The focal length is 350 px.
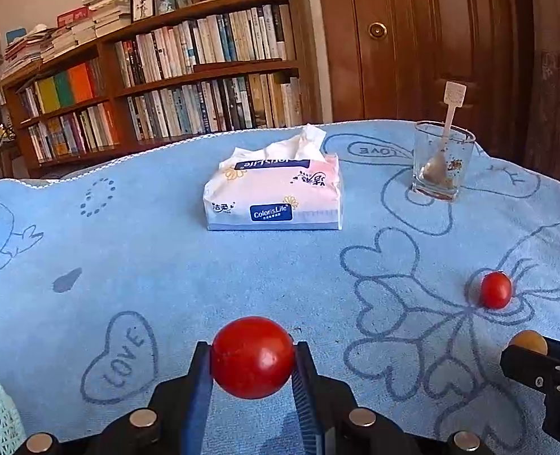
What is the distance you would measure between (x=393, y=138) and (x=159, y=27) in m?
1.138

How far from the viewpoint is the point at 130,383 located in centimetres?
19.2

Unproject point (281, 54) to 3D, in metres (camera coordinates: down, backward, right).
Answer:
(-0.614, -1.126, 0.015)

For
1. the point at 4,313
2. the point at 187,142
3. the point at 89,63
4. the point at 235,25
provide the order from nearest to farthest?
the point at 4,313 → the point at 187,142 → the point at 235,25 → the point at 89,63

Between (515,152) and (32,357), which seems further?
(515,152)

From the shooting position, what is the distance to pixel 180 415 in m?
0.076

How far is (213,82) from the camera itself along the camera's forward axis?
1.242m

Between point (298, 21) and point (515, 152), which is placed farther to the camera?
point (515, 152)

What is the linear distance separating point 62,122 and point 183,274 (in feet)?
5.597

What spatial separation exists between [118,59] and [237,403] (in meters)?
1.521

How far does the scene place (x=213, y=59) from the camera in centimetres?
119.2

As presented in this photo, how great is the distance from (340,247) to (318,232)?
30 mm

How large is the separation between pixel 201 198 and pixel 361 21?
45.16 inches

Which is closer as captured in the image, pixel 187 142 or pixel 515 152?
pixel 187 142

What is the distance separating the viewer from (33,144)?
1605 millimetres

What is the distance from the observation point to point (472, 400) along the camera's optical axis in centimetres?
16.4

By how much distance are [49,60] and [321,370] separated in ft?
5.793

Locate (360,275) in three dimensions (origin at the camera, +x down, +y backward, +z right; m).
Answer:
(0.037, -0.265, 0.063)

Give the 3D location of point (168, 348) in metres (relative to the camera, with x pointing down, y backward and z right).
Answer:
(0.082, -0.217, -0.076)

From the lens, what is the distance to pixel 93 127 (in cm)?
146.8

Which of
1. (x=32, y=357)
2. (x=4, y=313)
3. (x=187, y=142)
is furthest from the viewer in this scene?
(x=187, y=142)

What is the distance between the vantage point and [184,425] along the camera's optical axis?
7.3 centimetres

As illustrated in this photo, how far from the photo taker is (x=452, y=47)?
1089 mm
